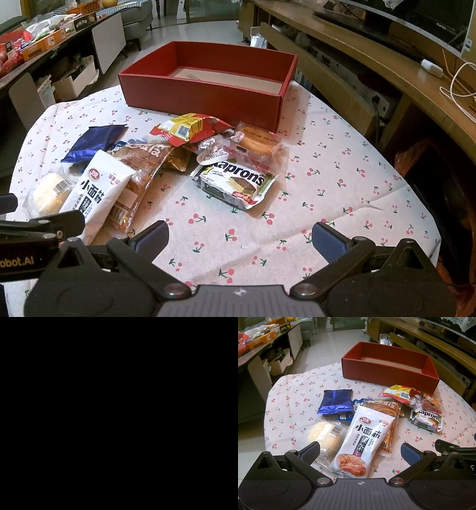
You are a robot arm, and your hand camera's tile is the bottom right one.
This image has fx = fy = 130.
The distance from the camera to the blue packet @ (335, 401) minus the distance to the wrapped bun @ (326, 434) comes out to 3 inches.
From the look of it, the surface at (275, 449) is 8 inches from the camera.
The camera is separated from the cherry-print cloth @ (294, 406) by 12 inches.
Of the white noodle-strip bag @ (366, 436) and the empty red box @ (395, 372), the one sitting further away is the empty red box.
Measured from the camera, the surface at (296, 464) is 3 inches away.
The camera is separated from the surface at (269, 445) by 9 inches.
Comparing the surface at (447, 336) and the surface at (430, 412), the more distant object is the surface at (447, 336).
